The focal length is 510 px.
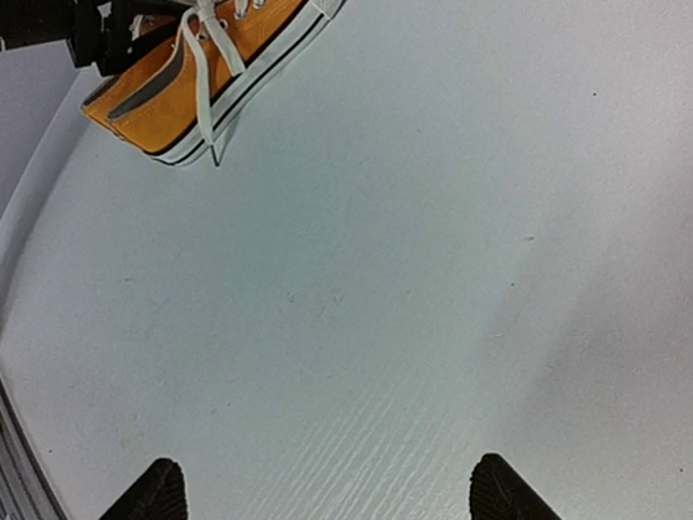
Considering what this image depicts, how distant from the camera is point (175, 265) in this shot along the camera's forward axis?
1.206 feet

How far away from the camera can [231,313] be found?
0.325 metres

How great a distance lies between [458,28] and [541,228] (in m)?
0.148

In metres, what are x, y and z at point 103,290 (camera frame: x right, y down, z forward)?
(-0.212, 0.029, 0.409)

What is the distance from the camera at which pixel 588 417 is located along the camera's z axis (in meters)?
0.205

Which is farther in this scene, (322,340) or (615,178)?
(322,340)

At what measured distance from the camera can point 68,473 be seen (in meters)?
0.370

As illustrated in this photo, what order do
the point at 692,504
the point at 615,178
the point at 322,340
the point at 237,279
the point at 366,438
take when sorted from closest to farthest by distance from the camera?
the point at 692,504 → the point at 615,178 → the point at 366,438 → the point at 322,340 → the point at 237,279

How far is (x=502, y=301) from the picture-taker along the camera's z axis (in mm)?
241

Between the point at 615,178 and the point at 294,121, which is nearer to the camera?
the point at 615,178

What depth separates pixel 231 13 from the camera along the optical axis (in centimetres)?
34.5

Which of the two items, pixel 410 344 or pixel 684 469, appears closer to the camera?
pixel 684 469

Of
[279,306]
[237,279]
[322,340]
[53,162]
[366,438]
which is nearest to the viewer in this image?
[366,438]

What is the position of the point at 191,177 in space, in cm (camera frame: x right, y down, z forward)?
(-12.4, -6.6, 38.8)

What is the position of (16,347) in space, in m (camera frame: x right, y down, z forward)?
(-0.360, 0.102, 0.470)

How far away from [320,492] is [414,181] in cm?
18.2

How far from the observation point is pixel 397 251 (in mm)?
278

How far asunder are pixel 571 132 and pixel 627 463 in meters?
0.167

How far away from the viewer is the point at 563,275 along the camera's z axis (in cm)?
23.0

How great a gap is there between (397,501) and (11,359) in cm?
46.1

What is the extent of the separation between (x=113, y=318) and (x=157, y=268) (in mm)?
65

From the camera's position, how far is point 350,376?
27.1 cm

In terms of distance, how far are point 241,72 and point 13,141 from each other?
44.1 centimetres
